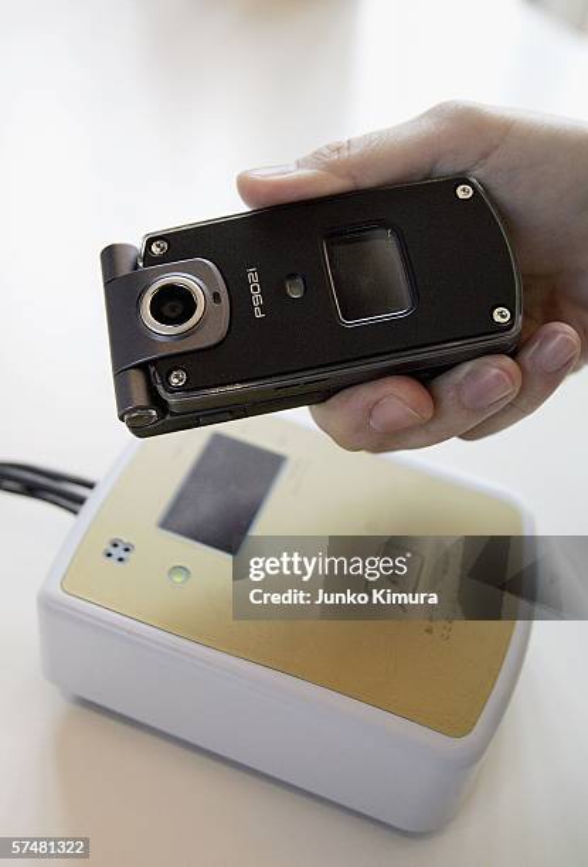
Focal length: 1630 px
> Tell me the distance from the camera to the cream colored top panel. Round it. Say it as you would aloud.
Forty-six centimetres
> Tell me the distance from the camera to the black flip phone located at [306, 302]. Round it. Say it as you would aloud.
Forty-two centimetres
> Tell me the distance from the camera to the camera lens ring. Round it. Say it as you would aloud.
Forty-two centimetres
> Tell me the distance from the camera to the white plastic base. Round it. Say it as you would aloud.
Forty-two centimetres
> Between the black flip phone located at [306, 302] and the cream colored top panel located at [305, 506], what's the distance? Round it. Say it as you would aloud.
Six centimetres
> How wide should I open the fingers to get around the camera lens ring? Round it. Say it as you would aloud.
Two centimetres
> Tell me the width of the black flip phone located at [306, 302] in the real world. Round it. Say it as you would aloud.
Five centimetres
